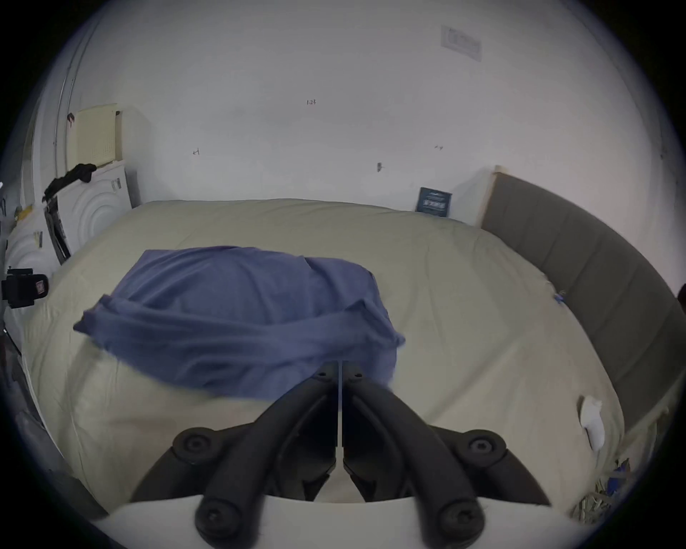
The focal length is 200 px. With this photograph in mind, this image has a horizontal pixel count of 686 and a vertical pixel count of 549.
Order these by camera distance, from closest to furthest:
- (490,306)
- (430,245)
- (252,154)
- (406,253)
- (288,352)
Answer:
(288,352) → (490,306) → (406,253) → (430,245) → (252,154)

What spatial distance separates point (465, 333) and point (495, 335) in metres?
0.07

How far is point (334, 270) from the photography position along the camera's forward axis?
34.8cm

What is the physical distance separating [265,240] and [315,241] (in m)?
0.14

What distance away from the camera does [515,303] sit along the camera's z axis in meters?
0.37

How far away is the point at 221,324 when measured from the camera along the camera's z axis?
0.781ft

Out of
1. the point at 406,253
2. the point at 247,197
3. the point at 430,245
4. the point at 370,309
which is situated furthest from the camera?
the point at 247,197

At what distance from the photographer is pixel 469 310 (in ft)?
1.18

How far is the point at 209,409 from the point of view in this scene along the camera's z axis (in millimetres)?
175

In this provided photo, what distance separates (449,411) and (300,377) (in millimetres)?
198

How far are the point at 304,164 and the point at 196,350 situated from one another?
0.89 meters

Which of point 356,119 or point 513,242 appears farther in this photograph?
point 356,119

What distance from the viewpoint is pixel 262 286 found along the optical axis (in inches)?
13.14

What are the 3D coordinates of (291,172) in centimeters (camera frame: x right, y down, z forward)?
(-24.9, -48.9, 87.4)

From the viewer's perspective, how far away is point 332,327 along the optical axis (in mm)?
254

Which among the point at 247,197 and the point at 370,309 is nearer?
the point at 370,309

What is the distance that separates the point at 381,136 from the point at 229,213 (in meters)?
0.73

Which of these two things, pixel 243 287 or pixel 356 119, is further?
pixel 356 119

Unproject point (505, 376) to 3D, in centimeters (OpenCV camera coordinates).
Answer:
(26.6, 16.7, 23.6)

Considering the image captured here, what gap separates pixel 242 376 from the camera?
0.21 meters

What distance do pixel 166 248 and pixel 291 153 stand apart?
0.68m

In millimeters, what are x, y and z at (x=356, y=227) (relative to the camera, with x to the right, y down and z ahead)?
(41, -150, 633)

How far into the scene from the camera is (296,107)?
69.0 centimetres
